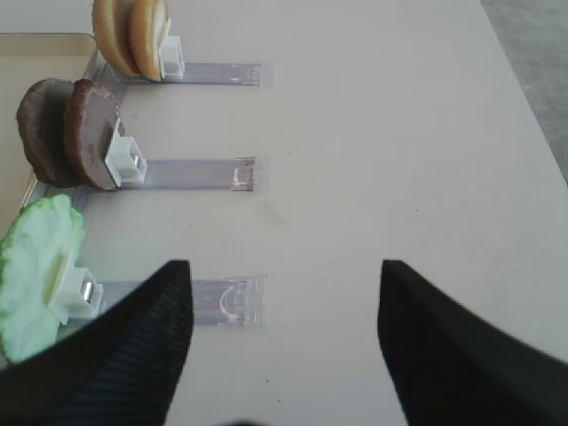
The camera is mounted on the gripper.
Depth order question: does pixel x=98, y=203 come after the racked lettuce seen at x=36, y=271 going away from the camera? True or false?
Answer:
True
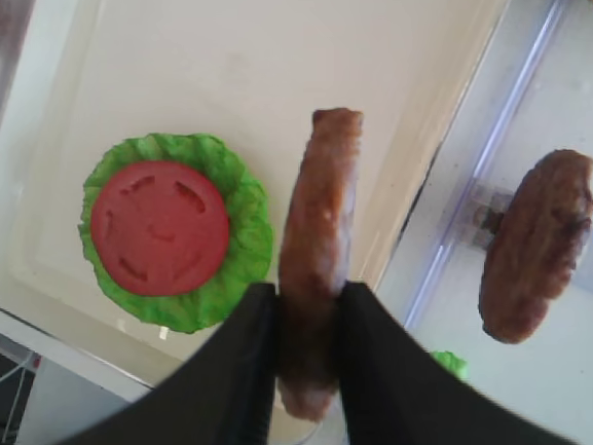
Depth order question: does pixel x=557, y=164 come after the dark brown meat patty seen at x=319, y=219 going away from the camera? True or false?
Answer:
True
